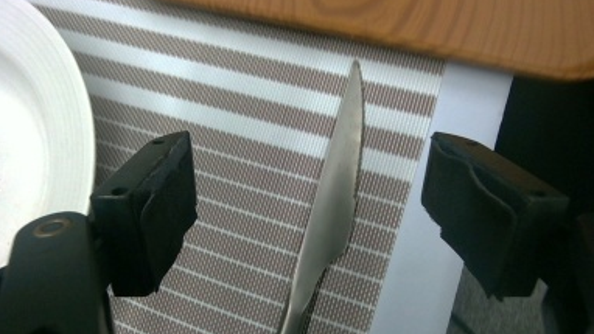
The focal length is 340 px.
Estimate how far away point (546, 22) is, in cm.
16.0
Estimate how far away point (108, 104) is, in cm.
19.0
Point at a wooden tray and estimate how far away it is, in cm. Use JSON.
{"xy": [392, 19], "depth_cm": 16.9}
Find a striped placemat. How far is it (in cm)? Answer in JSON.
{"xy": [229, 135], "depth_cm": 17.8}
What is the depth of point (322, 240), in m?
0.161
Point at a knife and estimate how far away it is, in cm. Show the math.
Location: (327, 213)
Opposite edges: (312, 205), (353, 216)
Span in the image = √((353 − 312)² + (216 − 205)²) = 42 px
Actual span ≈ 2.0 cm
Depth = focal length × actual span / span in the image = 340 × 2.0 / 42 = 16.2 cm
